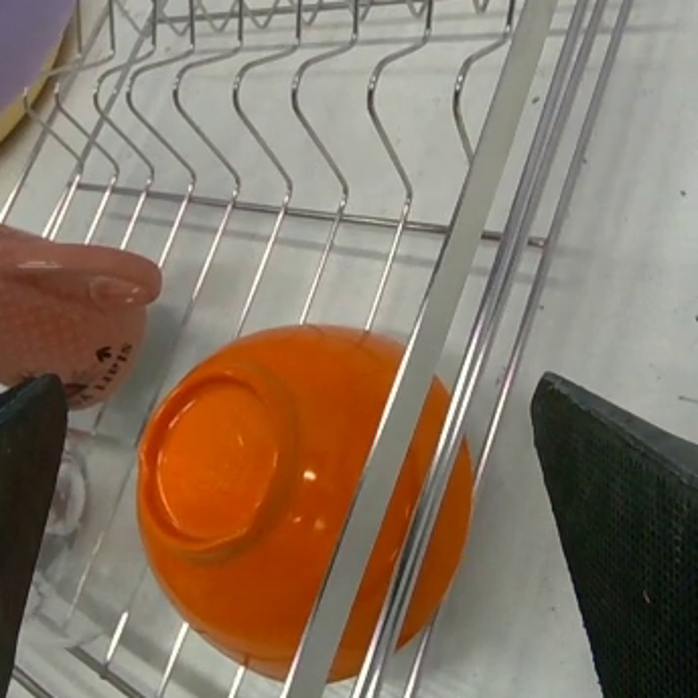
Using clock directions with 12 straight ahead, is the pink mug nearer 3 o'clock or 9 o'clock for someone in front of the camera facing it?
3 o'clock

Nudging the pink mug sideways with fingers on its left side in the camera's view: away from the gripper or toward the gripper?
toward the gripper

